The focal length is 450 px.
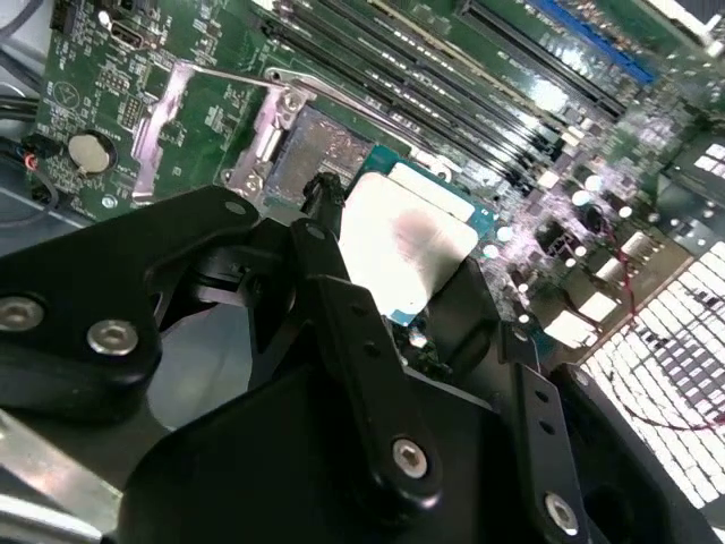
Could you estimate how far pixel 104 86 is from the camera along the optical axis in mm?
213

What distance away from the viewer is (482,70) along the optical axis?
204 millimetres

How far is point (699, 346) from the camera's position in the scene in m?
0.19

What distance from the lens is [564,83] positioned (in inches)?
8.02

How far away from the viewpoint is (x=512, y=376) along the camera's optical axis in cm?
9.7

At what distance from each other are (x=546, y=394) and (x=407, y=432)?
0.04 metres

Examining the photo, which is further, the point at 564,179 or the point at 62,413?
the point at 564,179

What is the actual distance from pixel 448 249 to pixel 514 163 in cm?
10.6

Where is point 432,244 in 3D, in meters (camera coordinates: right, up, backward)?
(0.023, 0.008, -0.143)

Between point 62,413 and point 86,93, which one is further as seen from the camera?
point 86,93

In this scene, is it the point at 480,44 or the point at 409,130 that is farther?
the point at 409,130

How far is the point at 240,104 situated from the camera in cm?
21.6

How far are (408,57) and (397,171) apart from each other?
9.3cm

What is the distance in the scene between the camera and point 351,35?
19.6 cm

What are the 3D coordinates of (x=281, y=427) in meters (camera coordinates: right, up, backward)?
(-0.012, -0.023, -0.065)

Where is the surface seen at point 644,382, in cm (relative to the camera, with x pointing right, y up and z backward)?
(13.1, -5.3, -20.6)

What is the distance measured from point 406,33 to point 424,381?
0.17 m

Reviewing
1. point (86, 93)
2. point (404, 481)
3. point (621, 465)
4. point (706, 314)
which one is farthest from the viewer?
point (86, 93)

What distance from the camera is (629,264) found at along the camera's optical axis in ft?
0.78

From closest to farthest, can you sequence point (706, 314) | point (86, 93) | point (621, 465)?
1. point (621, 465)
2. point (706, 314)
3. point (86, 93)

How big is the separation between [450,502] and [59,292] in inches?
2.53

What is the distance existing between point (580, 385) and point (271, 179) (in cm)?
17.4

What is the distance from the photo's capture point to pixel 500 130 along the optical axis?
0.713ft
